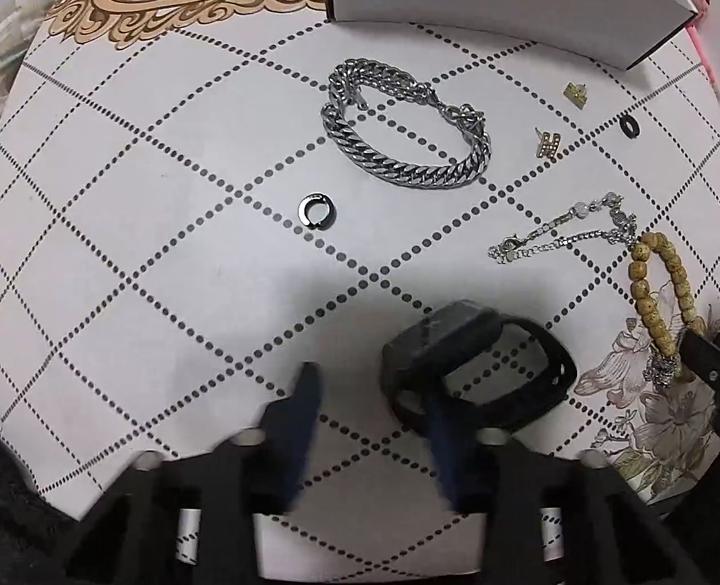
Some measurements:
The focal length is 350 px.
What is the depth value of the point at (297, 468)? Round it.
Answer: 3 in
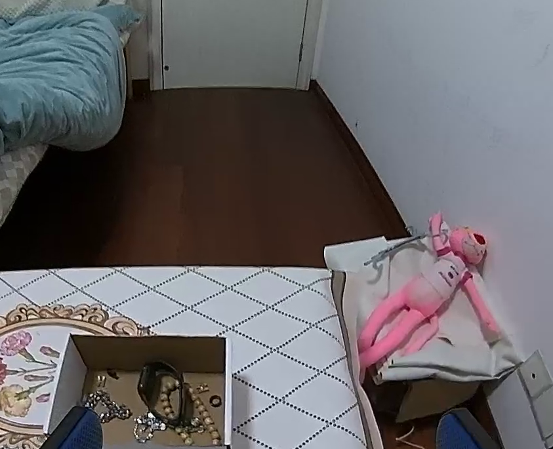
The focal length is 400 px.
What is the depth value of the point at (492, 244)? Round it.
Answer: 33 in
